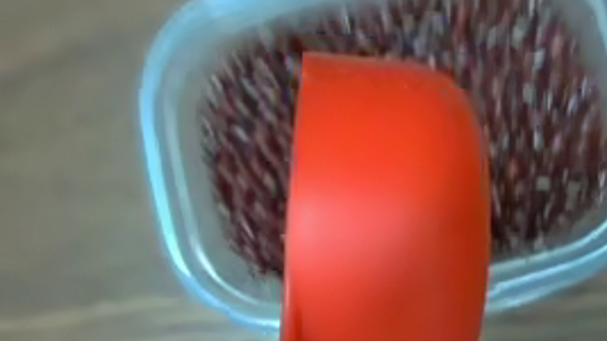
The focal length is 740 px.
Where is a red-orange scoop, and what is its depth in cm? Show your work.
Position in the image: (385, 273)
Opposite edges: (285, 298), (483, 311)
Span in pixels = sqrt((483 - 285)**2 + (311 - 298)**2) = 198 px
Real span ~ 2.6 cm
Distance = focal length * real span / span in pixels = 740 * 2.6 / 198 = 9.7 cm
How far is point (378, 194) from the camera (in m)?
0.090
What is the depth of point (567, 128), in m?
0.243
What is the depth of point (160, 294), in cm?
31.8
